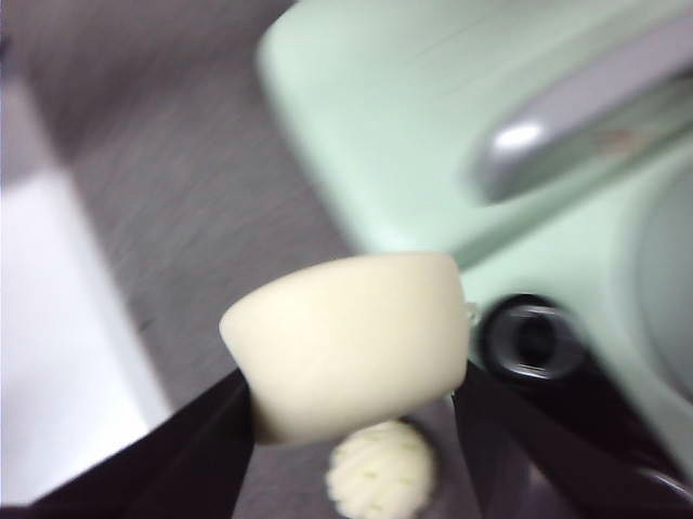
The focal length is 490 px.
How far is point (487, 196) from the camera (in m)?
0.217
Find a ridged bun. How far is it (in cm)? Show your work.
Position in the image: (380, 469)
Edge pixels: (328, 469), (435, 469)
Span in pixels = 435 − 328 = 107 px
Real span ≈ 5.7 cm
Distance from the camera = focal length × real span / span in pixels = 490 × 5.7 / 107 = 26.1 cm
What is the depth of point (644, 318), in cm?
22.6
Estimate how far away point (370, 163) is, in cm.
23.2
